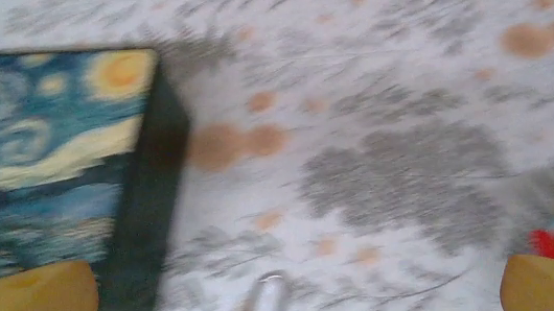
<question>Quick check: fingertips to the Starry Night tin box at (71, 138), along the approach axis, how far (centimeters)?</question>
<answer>15.8 centimeters</answer>
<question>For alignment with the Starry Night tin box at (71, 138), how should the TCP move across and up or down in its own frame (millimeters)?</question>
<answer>139 millimeters to the left; 43 millimeters down</answer>
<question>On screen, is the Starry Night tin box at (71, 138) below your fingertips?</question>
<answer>no</answer>
